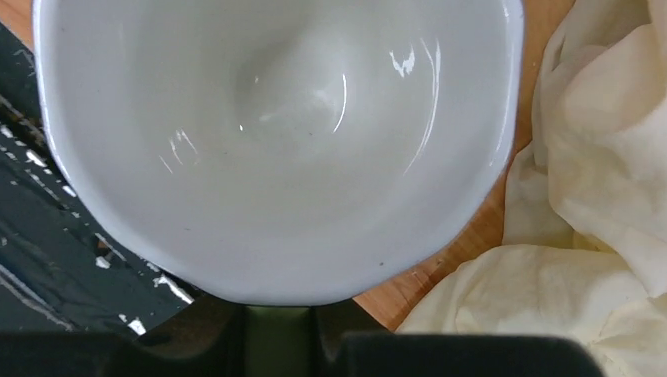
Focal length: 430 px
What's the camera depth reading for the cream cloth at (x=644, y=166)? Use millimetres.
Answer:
110 millimeters
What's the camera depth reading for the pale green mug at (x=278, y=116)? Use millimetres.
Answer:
112 millimeters
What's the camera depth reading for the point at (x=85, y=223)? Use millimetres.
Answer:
221 millimeters
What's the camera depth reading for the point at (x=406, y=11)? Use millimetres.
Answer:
93 millimeters
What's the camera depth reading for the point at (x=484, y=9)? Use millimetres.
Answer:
81 millimeters
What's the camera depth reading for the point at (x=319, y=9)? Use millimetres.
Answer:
104 millimeters
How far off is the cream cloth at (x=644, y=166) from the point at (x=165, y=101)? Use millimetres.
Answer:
114 millimeters
